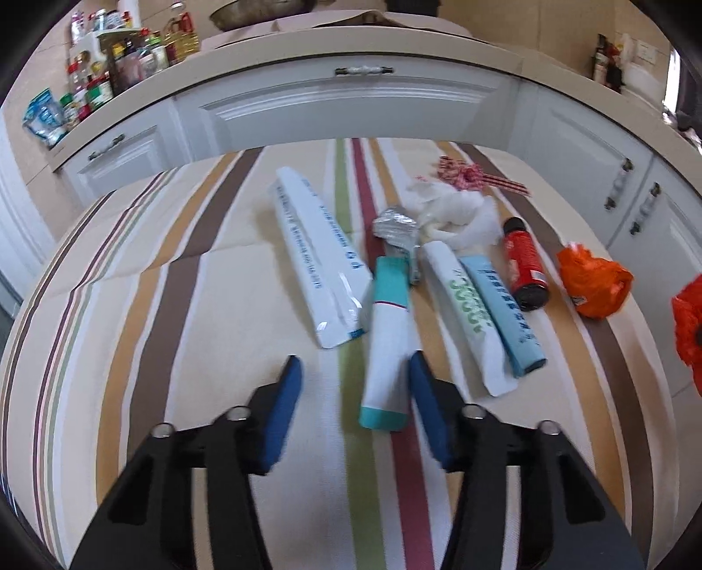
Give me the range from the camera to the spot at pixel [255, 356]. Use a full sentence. The spot at pixel [255, 356] appears at a camera distance of 129mm.
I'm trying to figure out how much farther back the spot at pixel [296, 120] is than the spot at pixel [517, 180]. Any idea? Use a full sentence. The spot at pixel [296, 120] is more remote from the camera than the spot at pixel [517, 180] by 221mm.
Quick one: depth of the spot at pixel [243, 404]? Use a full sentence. Seen from the camera, the spot at pixel [243, 404] lies at a depth of 113mm.
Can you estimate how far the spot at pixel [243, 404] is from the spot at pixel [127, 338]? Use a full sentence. The distance from the spot at pixel [127, 338] to the spot at pixel [243, 404] is 107mm.
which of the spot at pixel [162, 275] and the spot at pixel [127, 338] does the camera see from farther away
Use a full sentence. Looking at the spot at pixel [162, 275] and the spot at pixel [127, 338], the one further back is the spot at pixel [162, 275].
